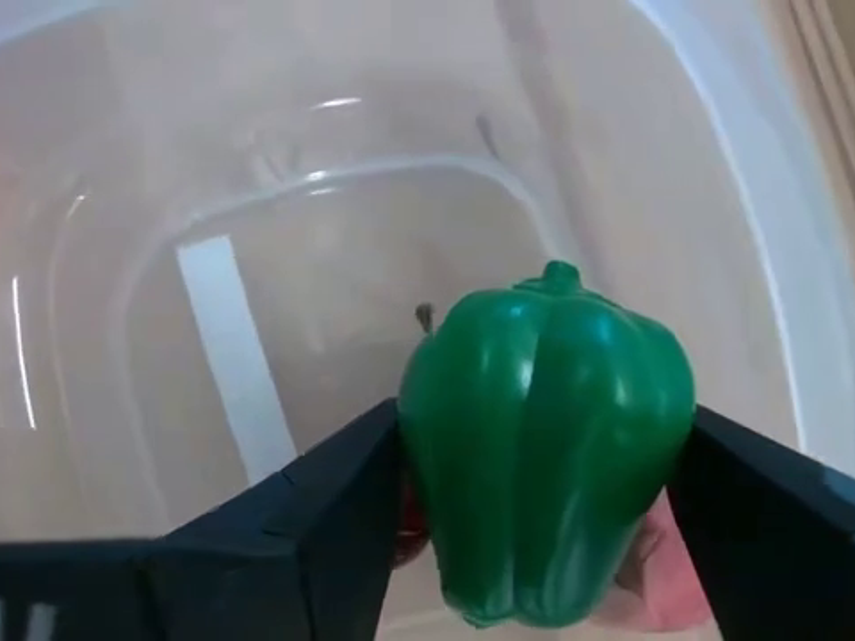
Ignore everything else; how wide is the green toy pepper?
[A] 2 centimetres
[B] 12 centimetres
[C] 4 centimetres
[D] 7 centimetres
Answer: C
